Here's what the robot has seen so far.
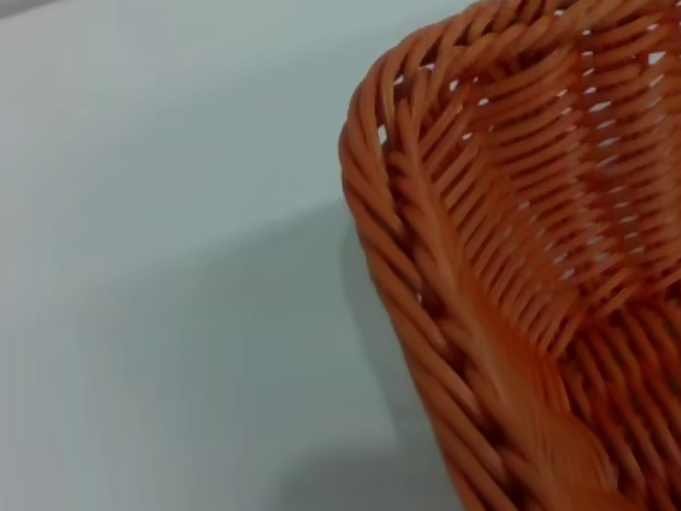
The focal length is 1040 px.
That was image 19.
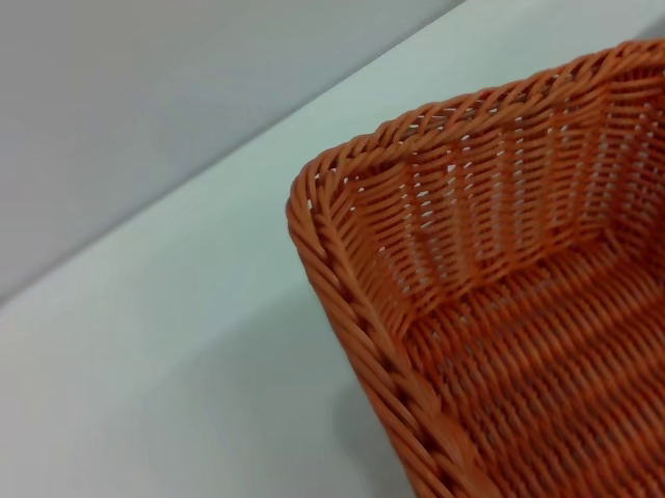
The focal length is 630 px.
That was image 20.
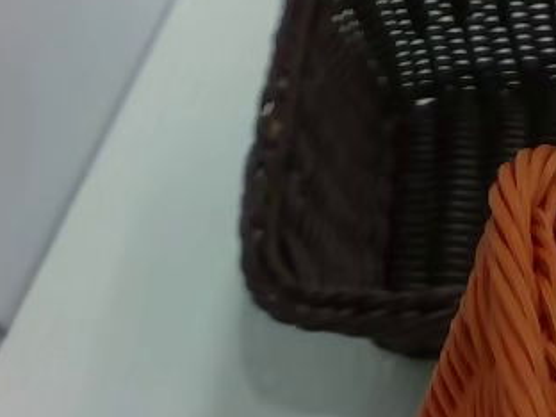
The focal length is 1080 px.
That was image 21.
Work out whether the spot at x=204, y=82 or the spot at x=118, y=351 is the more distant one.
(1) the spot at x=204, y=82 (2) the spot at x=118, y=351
(1) the spot at x=204, y=82
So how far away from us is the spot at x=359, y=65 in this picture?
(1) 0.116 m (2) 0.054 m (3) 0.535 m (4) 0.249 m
(3) 0.535 m
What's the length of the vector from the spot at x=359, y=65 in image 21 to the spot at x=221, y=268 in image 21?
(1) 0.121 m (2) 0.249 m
(1) 0.121 m
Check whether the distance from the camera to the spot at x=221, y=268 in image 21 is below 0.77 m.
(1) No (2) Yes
(2) Yes
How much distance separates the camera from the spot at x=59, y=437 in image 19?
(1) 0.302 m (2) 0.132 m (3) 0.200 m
(1) 0.302 m
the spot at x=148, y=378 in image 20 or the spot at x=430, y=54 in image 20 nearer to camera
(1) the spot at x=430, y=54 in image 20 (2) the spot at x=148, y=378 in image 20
(2) the spot at x=148, y=378 in image 20
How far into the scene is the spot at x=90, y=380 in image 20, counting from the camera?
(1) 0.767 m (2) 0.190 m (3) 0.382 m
(3) 0.382 m
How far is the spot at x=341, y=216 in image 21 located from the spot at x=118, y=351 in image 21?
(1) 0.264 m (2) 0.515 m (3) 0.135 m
(3) 0.135 m
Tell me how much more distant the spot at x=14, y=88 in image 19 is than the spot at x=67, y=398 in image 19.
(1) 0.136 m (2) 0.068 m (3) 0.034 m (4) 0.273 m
(2) 0.068 m
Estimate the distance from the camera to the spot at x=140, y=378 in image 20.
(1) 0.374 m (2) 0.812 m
(1) 0.374 m
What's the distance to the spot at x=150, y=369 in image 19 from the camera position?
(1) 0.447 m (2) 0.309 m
(2) 0.309 m
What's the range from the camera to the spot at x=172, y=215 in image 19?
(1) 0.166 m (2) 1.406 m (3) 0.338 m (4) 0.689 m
(3) 0.338 m
